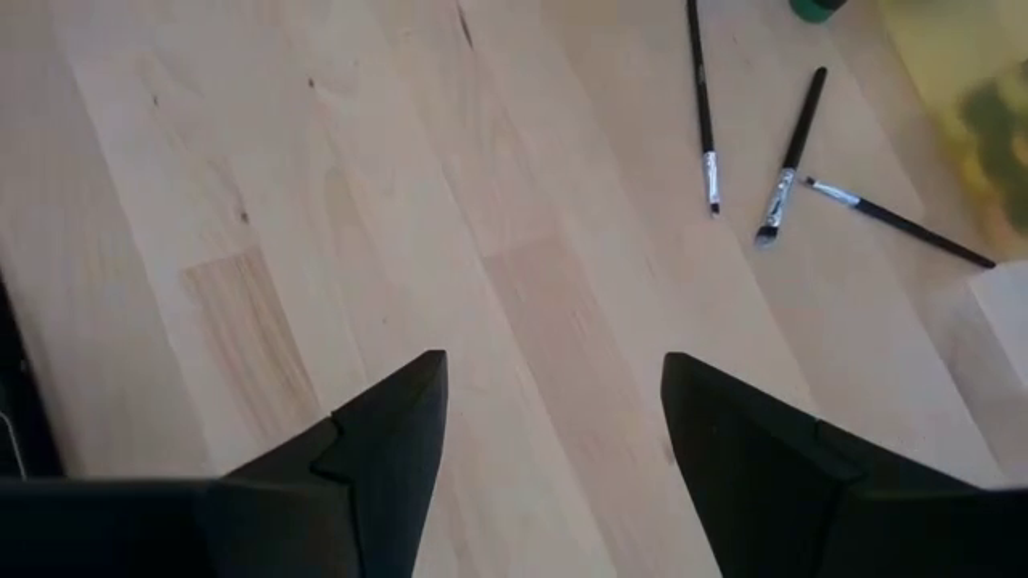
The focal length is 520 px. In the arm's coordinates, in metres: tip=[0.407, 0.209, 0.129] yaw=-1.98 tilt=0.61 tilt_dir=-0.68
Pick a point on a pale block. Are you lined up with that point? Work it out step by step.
Pale block: at (1003, 328)
Spot straight below the gripper: (479, 393)
Gap right in the picture ≈ 0.327 m
Gap up in the picture ≈ 0.041 m
Picture right, in the arm's axes = (cos(yaw), sin(yaw)) = (cos(-1.98), sin(-1.98)) = (-0.398, -0.917)
Picture up, in the arm's axes = (-sin(yaw), cos(yaw)) = (0.917, -0.398)
Move = gap right × picture right + gap up × picture up = 0.327 × (-0.398, -0.917) + 0.041 × (0.917, -0.398) = (-0.093, -0.316) m
Goal = tip + move = (0.407, 0.209) + (-0.093, -0.316) = (0.314, -0.107) m
Distance to move = √((-0.093)² + (-0.316)²) = 0.329 m
Lined up (within 0.02 m)? 0.329 ≥ 0.02, so no
